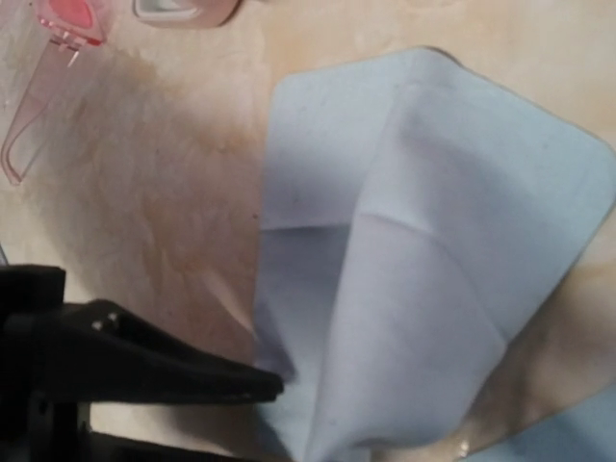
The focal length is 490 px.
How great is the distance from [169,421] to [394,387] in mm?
140

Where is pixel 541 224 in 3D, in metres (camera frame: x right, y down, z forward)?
(0.062, -0.002, 0.120)

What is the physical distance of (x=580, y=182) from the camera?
0.115 meters

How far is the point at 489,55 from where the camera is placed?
0.132 metres

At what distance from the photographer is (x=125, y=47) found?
0.260 meters

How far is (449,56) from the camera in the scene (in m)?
0.140

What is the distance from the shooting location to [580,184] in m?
0.115

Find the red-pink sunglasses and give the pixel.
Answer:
(66, 22)

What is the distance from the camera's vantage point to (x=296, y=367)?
166mm

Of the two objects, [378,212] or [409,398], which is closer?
[409,398]

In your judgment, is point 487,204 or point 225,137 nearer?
point 487,204

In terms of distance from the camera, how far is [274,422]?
0.557 ft

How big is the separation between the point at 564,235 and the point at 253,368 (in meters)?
0.108

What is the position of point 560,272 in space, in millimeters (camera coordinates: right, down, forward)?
(65, 10, 115)

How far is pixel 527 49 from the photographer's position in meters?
0.125

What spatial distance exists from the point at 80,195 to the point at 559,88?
0.255 m

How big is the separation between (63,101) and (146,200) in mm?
137

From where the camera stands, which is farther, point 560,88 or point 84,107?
point 84,107
